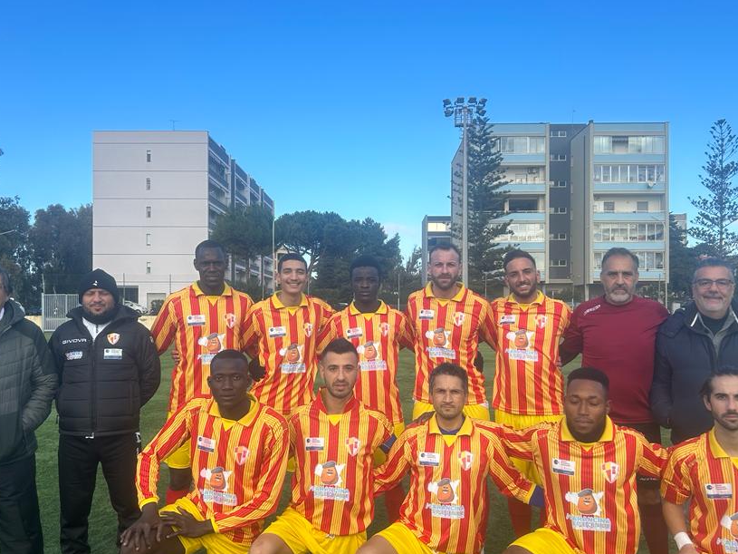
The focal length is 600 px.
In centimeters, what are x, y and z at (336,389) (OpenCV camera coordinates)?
(-19, 64, 338)

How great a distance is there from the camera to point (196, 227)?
2043 inches

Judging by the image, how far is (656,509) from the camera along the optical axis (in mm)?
3573

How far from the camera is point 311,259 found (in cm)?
5525

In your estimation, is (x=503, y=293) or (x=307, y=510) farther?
(x=503, y=293)

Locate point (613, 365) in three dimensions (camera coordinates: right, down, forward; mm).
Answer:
(1536, 560, 3743)

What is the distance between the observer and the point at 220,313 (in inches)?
176

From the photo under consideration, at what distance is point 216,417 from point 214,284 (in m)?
1.39

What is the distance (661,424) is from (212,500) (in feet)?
8.99

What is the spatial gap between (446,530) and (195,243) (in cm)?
5094

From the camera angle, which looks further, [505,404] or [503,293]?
[503,293]

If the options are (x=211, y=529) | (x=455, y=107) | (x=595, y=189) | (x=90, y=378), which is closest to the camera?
(x=211, y=529)

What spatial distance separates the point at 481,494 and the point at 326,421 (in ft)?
3.12

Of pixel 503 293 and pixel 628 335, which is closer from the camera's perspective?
pixel 628 335

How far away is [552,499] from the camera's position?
3088 millimetres

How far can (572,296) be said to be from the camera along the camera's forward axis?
137ft

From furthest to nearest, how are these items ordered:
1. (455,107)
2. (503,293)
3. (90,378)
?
(503,293) > (455,107) > (90,378)

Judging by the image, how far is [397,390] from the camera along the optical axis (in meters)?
4.31

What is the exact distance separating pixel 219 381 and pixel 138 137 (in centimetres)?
5382

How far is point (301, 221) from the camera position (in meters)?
53.6

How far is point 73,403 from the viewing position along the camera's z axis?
3.69 metres

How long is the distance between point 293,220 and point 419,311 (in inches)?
1945

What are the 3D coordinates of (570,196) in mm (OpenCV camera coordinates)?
(16964, -6768, 50880)
